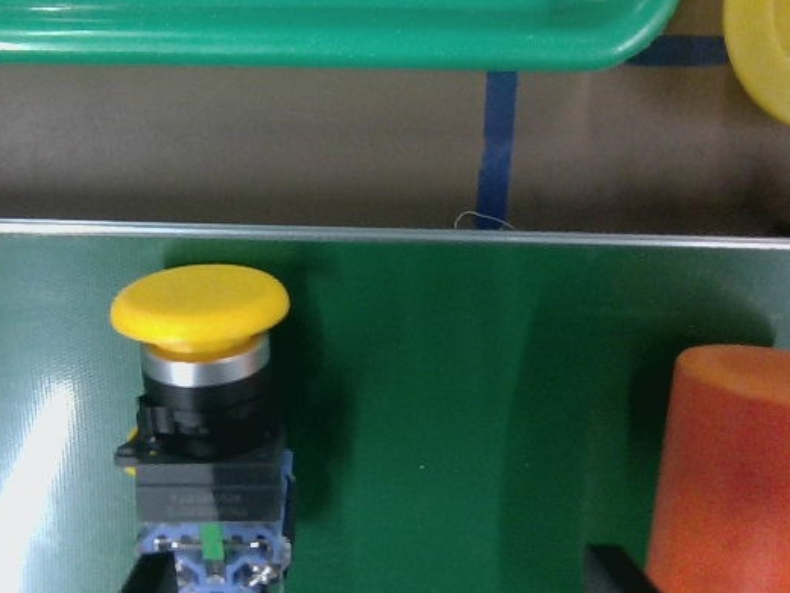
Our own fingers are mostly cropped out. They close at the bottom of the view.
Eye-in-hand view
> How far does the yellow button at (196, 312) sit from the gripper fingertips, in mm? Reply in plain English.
Straight-line range from the fingertips to the yellow button at (196, 312): 70 millimeters.
